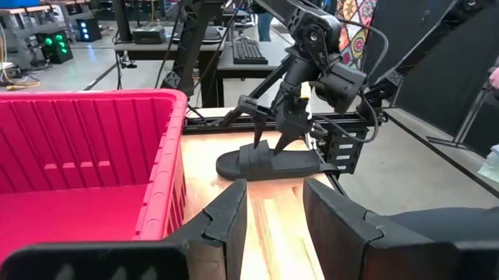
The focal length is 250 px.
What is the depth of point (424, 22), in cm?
244.2
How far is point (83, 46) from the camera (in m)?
4.801
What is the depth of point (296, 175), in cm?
55.9
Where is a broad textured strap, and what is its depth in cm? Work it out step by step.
Pixel: (255, 158)
Opposite edges: (238, 161), (271, 155)
Apparent span = √((271 - 238)² + (161 - 155)²) = 34 px
Physical span ≈ 6.9 cm
Depth = focal length × physical span / apparent span = 250 × 6.9 / 34 = 50.7 cm
